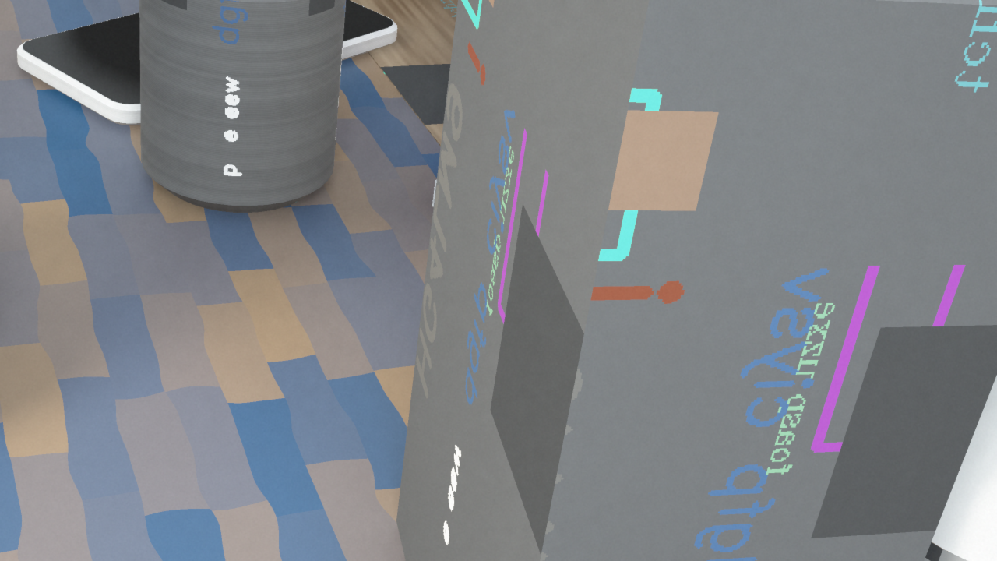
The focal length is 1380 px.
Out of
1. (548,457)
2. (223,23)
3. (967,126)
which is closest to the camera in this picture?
(967,126)

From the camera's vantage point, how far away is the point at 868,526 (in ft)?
0.745

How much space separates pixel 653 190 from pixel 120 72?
0.368m

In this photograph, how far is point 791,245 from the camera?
0.628ft

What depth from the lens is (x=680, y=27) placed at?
169 millimetres

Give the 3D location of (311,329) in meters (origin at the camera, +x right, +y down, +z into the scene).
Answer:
(-0.054, 0.014, 0.399)

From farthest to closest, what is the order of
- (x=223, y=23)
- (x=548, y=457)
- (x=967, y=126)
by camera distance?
(x=223, y=23), (x=548, y=457), (x=967, y=126)

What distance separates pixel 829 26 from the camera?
0.570ft

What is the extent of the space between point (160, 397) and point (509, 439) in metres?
0.161

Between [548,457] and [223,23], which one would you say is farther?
[223,23]

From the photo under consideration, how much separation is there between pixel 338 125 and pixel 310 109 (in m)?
0.076

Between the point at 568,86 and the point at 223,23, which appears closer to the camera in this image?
the point at 568,86

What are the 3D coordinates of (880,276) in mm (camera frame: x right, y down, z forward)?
(55, -1, 198)

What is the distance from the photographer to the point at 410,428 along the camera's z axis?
31.5 centimetres

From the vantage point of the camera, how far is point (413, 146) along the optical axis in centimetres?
50.7

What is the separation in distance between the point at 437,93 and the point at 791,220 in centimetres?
37.0

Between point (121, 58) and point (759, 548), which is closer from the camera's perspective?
point (759, 548)

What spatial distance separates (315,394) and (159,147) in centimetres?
11.5

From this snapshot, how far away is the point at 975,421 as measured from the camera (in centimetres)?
21.9

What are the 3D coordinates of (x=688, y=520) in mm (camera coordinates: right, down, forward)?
(30, 38, 217)

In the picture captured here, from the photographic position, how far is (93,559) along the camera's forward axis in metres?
0.312

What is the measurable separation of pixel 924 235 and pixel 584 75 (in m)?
0.053

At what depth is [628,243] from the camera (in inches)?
7.29
